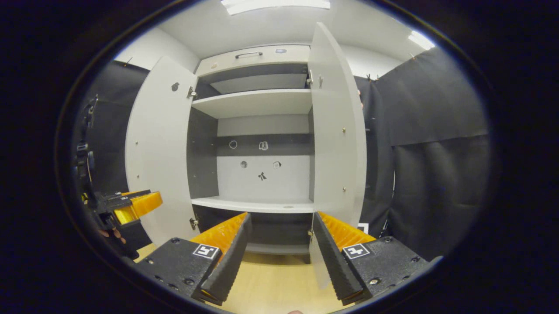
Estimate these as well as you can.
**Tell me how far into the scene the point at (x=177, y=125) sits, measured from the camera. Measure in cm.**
38.2 cm.

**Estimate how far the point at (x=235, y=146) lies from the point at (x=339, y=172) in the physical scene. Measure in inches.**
23.9 in.

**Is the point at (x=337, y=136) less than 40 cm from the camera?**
Yes.

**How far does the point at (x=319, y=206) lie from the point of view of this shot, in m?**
0.343 m.

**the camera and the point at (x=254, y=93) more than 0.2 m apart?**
Yes.

